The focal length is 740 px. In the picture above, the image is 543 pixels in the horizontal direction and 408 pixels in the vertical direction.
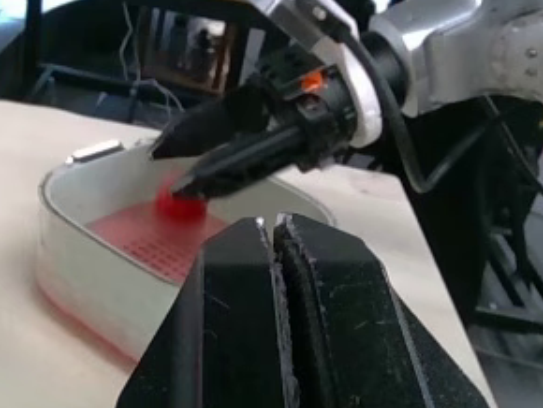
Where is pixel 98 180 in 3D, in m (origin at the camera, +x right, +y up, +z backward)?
(-0.101, 0.014, -0.425)

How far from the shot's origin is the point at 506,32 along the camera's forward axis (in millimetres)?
376

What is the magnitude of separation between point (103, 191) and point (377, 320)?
378mm

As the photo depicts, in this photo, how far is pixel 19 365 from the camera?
382 millimetres

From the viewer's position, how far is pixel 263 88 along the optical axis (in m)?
0.38

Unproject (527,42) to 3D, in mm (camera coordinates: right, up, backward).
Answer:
(125, 80, -372)

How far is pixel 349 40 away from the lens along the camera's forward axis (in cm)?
36.3

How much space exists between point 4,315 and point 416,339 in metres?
0.38

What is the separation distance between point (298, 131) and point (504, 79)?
112 millimetres

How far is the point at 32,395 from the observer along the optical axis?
1.203ft

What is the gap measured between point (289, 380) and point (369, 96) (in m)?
0.32

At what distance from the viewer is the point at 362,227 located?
592mm

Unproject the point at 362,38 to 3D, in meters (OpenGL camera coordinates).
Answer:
(0.047, 0.087, -0.392)

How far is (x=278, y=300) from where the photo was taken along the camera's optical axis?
7.3cm

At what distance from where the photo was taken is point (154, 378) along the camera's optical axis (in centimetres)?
6.7

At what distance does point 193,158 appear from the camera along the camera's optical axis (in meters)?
0.44
